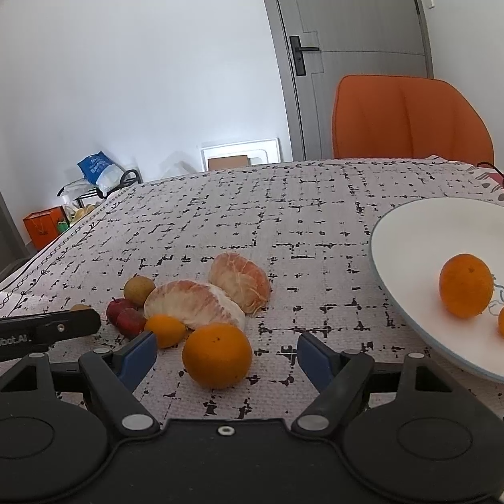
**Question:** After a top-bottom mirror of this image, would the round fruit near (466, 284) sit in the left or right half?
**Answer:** right

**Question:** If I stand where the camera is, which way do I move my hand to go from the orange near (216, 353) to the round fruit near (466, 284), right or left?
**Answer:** right

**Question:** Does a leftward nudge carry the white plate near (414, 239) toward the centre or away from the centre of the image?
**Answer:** toward the centre

